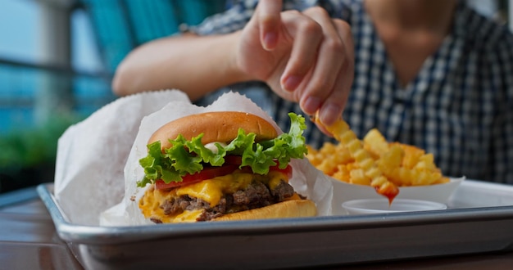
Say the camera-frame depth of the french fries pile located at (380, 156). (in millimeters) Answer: About 756 mm.
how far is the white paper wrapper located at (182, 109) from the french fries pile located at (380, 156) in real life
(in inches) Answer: roughly 7.6 in
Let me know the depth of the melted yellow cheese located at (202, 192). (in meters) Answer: It's 0.594 m away.
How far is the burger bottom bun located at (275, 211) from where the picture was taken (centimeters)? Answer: Around 59.8 cm.
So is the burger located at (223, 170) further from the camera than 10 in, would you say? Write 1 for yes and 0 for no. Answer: 1
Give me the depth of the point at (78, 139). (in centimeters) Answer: I'd say 76.4 cm.
